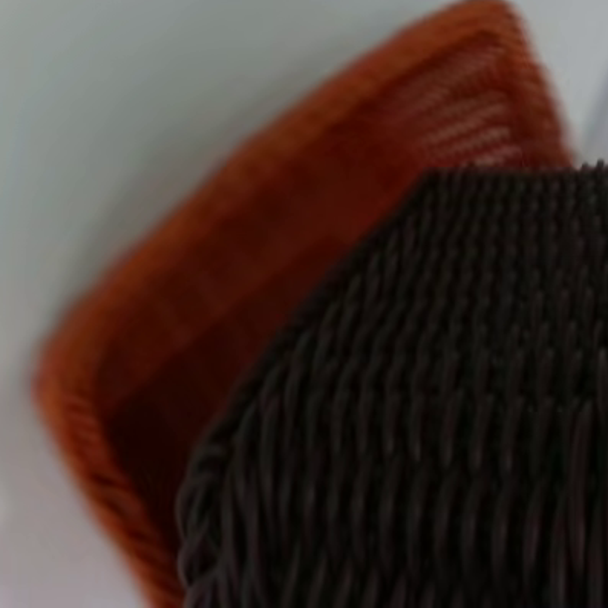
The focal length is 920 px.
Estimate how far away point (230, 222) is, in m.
0.431
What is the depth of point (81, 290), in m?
0.392
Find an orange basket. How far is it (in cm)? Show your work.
Pixel: (242, 287)
Endpoints: (87, 500), (515, 13)
Size in the image = √((515 - 87)² + (500 - 13)²) = 648 px
Physical size ≈ 30.3 cm
Distance = focal length · physical size / size in the image = 920 · 30.3 / 648 = 43.0 cm
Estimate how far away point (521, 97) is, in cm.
48.4
